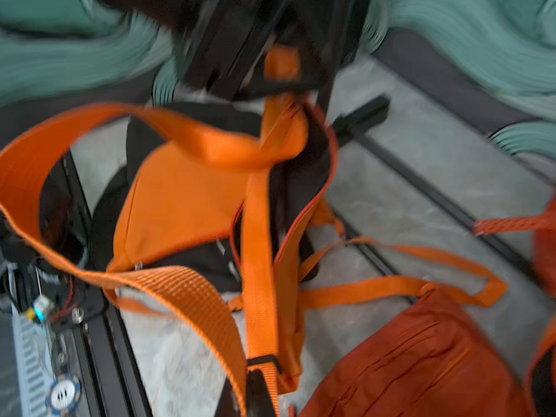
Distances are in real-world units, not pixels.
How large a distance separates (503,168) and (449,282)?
0.975ft

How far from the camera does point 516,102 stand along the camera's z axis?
1.953ft

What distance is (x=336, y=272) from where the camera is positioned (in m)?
0.456

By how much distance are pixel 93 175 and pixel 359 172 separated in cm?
50.9

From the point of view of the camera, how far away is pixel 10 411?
0.954 ft

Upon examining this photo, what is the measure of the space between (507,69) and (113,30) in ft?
2.354

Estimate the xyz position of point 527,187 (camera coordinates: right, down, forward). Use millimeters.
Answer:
(454, -34, 606)

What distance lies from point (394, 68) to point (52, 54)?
732mm

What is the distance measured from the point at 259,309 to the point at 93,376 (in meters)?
0.258

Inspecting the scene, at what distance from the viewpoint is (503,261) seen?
502 millimetres

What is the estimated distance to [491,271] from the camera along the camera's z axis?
0.486 m

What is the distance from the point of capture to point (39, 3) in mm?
428

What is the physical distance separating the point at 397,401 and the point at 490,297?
224 mm

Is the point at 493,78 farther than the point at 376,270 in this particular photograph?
Yes

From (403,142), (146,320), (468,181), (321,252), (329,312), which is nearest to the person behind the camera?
(146,320)

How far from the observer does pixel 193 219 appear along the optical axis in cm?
40.3

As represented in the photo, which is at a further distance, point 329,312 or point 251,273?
point 329,312

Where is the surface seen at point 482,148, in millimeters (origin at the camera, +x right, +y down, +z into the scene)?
(408, -111, 657)

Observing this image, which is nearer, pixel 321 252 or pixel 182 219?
pixel 182 219

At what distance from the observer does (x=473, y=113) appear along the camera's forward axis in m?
0.656

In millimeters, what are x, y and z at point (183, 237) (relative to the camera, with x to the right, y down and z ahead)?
(-132, 38, 391)

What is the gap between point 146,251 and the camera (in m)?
0.375

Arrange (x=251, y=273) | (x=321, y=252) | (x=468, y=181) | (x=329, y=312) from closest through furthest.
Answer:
(x=251, y=273) → (x=329, y=312) → (x=321, y=252) → (x=468, y=181)
